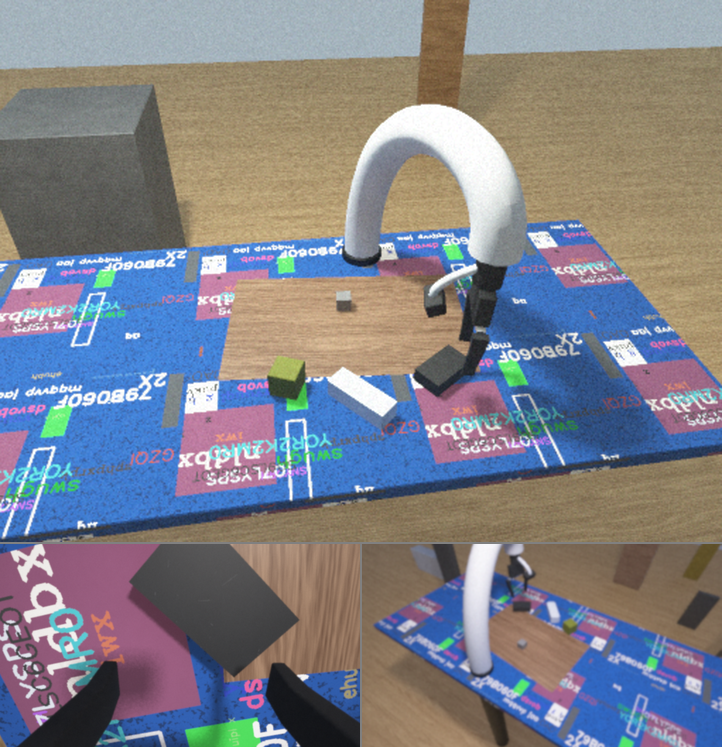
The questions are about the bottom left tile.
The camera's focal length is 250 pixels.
[request] Who's farther from the camera here, the block at (214, 599) or the surface at (119, 666)?
[reply] The surface at (119, 666)
[request] Please determine how far apart the block at (214, 599) and the surface at (1, 743) are. A rough figure will do. Spell it out.
[reply] One thousand five hundred thirty-four millimetres
[request] Determine the distance from the surface at (219, 654) to the surface at (310, 645). A rough figure will do. Spell it out.
[reply] Seventy-eight millimetres
[request] Calculate the distance from the surface at (74, 596) to the surface at (9, 743). A rough figure will do. Spell it out.
[reply] One hundred fifty-three millimetres
[request] For this photo, is the surface at (1, 743) or the surface at (310, 645) closer to the camera?
[reply] The surface at (310, 645)
